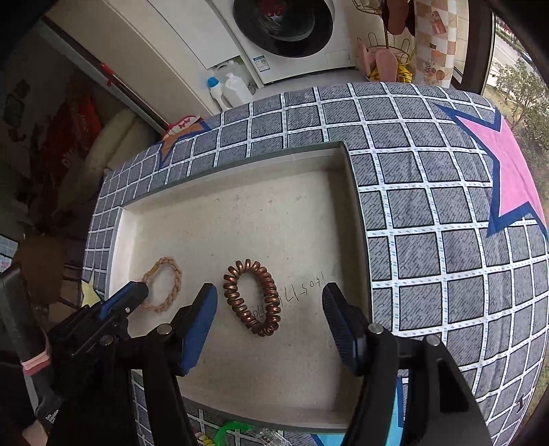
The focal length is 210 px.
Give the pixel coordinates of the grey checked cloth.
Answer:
[429, 240]

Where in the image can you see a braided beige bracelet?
[177,278]

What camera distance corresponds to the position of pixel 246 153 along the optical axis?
0.221 m

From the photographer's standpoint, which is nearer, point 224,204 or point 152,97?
point 224,204

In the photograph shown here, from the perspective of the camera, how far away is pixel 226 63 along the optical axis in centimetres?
92.9

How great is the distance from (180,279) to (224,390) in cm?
11.8

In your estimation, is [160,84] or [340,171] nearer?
[340,171]

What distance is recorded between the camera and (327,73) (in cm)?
94.4

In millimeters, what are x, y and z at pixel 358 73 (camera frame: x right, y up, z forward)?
(517, 927, 873)

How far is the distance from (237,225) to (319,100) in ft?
0.556

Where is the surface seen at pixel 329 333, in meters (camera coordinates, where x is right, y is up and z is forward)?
(0.044, -0.072, 0.136)

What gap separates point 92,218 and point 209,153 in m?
0.346

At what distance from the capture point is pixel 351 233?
0.498 ft

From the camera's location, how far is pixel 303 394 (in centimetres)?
12.8

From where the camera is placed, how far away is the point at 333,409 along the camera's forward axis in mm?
116

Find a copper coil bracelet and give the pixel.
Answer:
(237, 302)

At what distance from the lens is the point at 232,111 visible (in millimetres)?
249

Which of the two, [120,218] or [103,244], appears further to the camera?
[103,244]

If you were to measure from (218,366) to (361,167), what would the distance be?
218 millimetres

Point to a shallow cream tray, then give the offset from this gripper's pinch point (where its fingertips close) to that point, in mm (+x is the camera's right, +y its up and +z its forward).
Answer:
(275,220), offset (4, 49, 50)

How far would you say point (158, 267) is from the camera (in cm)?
21.2
